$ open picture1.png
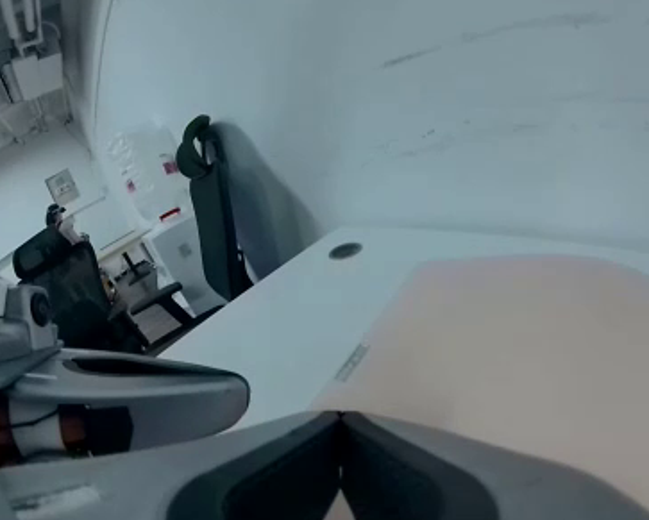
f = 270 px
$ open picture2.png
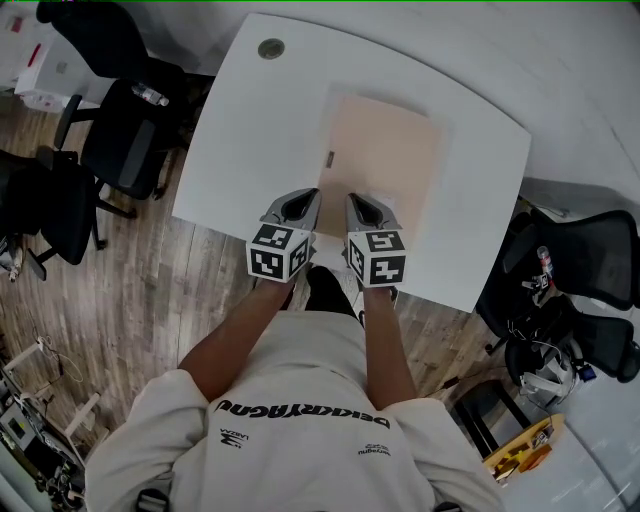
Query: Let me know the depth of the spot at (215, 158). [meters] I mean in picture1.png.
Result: 0.877 m
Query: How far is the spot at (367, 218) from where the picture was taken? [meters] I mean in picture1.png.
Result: 0.619 m
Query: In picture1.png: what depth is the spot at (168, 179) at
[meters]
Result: 1.189 m
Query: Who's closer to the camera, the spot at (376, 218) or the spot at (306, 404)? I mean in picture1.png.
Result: the spot at (306, 404)
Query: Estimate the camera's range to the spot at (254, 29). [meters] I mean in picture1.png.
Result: 0.533 m
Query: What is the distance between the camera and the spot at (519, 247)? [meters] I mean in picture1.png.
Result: 0.359 m
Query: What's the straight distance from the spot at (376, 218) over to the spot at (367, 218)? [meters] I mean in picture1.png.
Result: 0.026 m
